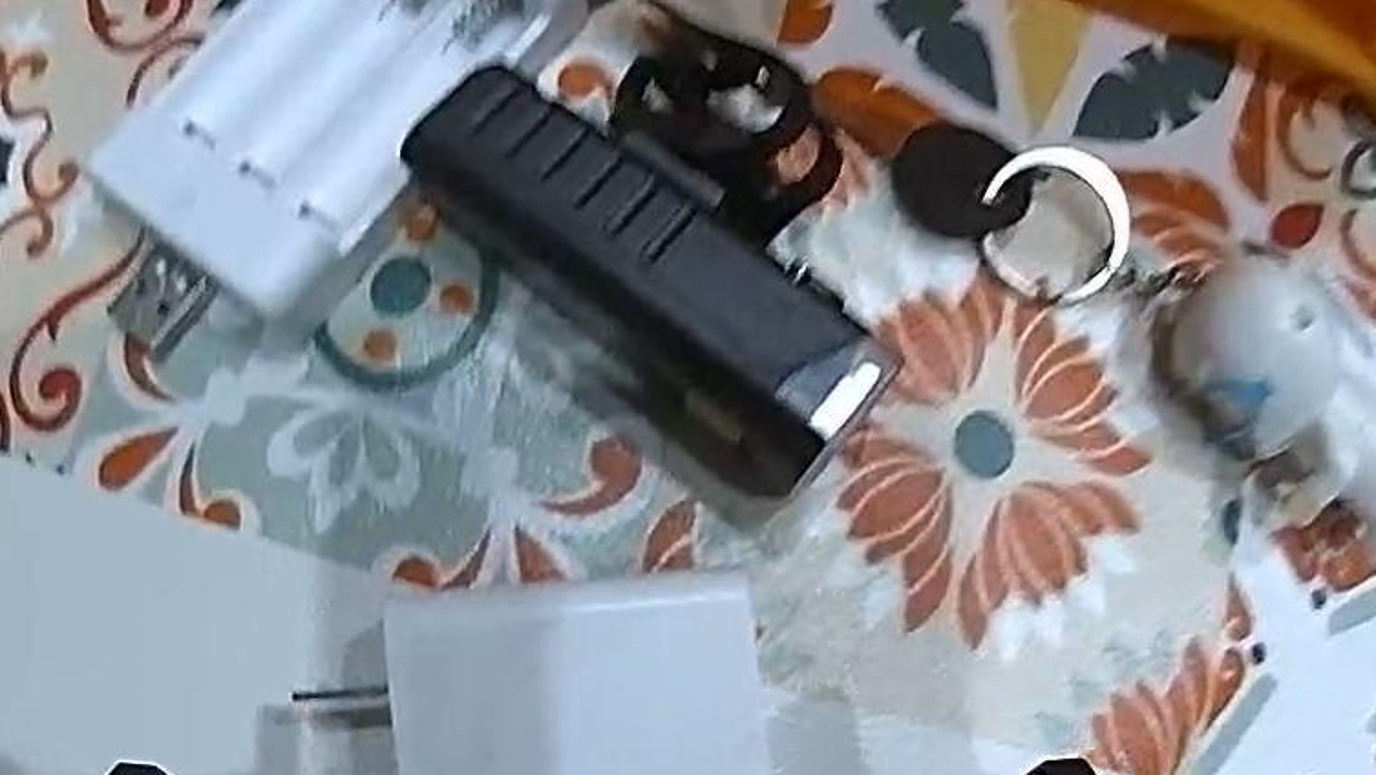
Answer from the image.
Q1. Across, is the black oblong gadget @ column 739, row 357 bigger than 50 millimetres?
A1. no

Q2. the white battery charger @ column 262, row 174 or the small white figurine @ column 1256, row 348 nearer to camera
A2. the small white figurine

